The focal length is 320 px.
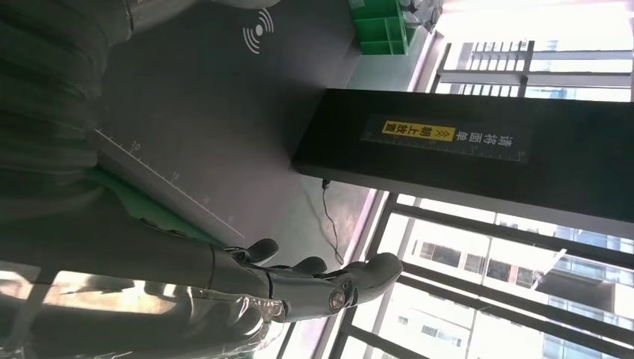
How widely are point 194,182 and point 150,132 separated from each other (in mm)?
66

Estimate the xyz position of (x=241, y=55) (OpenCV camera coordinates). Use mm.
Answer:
(-78, -134, 335)

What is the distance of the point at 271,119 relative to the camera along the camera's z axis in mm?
397

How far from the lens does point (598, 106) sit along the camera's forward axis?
319 mm

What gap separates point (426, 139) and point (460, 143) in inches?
1.50

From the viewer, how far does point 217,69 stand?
12.32 inches

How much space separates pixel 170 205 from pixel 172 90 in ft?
0.338

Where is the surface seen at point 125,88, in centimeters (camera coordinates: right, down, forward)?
(-14.4, -7.2, 24.2)

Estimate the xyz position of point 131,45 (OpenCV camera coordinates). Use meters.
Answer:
(-0.138, -0.104, 0.239)

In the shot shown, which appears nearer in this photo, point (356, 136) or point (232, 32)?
point (232, 32)

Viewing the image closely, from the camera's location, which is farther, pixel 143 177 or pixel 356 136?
pixel 356 136

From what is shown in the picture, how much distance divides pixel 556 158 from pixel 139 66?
386 mm

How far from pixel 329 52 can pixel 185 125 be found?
276mm

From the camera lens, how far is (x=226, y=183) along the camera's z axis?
0.350 meters

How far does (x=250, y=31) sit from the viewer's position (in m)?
0.340

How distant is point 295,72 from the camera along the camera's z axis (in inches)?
16.58

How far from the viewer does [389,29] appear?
525 mm

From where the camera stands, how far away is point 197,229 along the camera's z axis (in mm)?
336

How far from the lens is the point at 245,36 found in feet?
1.101

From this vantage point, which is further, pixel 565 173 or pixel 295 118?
pixel 295 118

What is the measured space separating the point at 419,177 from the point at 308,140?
16.6 centimetres
